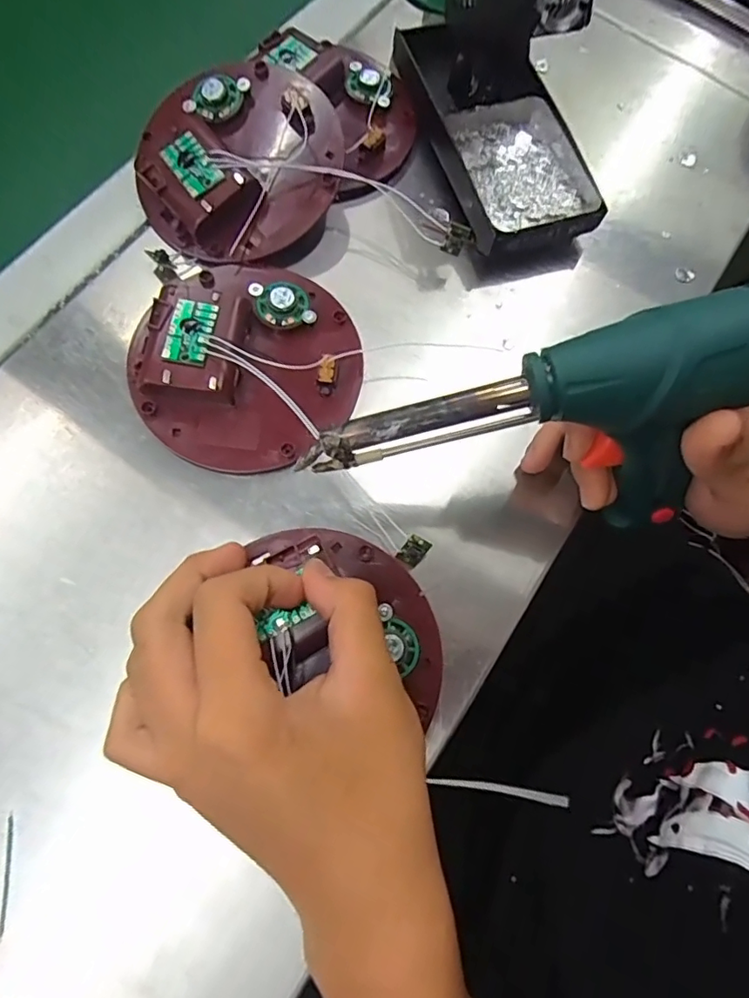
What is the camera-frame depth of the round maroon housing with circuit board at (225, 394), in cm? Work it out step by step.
Opposite edges: (126, 371), (363, 371)
Real size across the view ≈ 12.4 cm
Size in the image = 363 − 126 = 237 px
Focal length ≈ 530 px
Depth = focal length × real size ÷ size in the image = 530 × 12.4 ÷ 237 = 27.7 cm
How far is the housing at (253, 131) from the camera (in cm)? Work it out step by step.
Opposite edges: (133, 162), (344, 161)
Real size across the view ≈ 12.2 cm
Size in the image = √((344 − 133)² + (162 − 161)²) = 211 px
Depth = focal length × real size ÷ size in the image = 530 × 12.2 ÷ 211 = 30.6 cm
